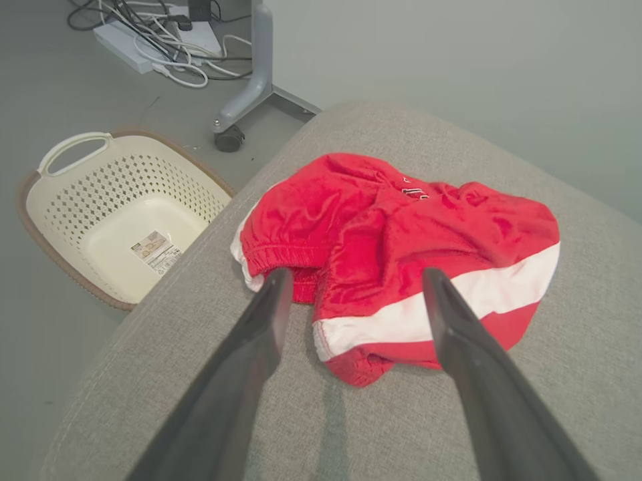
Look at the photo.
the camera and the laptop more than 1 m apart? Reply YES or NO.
Not in this picture.
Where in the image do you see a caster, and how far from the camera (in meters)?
[229, 139], 0.784 m
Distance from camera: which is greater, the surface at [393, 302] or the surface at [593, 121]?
surface at [593, 121]
